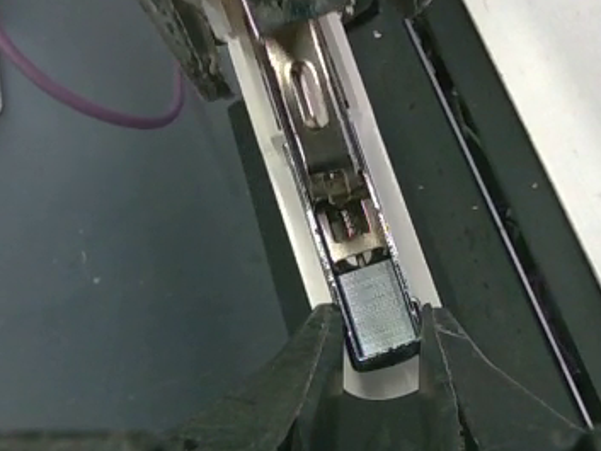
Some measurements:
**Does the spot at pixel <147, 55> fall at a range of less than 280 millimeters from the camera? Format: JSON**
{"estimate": false}

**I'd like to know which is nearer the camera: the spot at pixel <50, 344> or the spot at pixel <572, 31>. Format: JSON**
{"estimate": "spot at pixel <572, 31>"}

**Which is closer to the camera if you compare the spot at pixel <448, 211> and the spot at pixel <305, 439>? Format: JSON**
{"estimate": "spot at pixel <305, 439>"}

